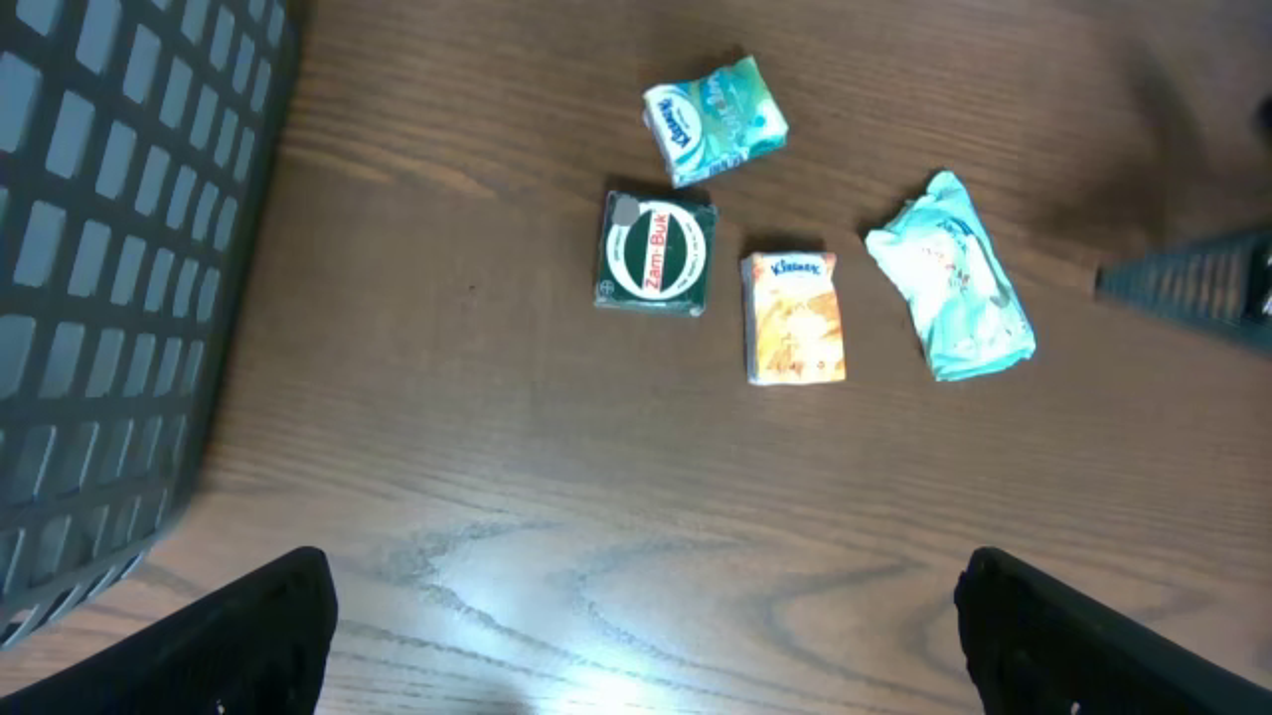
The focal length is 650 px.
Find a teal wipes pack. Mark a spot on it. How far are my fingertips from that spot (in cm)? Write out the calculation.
Where the fingertips would meet: at (634, 587), depth ≈ 9.5 cm
Teal wipes pack: at (929, 249), depth ≈ 37.2 cm
Ahead = object depth − fingertip depth = 37.2 − 9.5 = 27.7 cm
Right of the fingertips ≈ 16.8 cm
Down from the fingertips ≈ -9.7 cm
Total distance = √(ahead² + right² + down²) = √(27.7² + 16.8² + (-9.7)²) = 33.8 cm
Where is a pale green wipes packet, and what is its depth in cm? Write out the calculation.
Pixel: (712, 118)
Edges: (658, 142), (770, 95)
Size in the image = √((770 − 658)² + (142 − 95)²) = 121 px
True size ≈ 6.9 cm
Depth = focal length × true size / size in the image = 650 × 6.9 / 121 = 37.1 cm
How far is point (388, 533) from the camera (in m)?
0.361
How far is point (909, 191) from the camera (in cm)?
40.3
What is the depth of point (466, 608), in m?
0.362
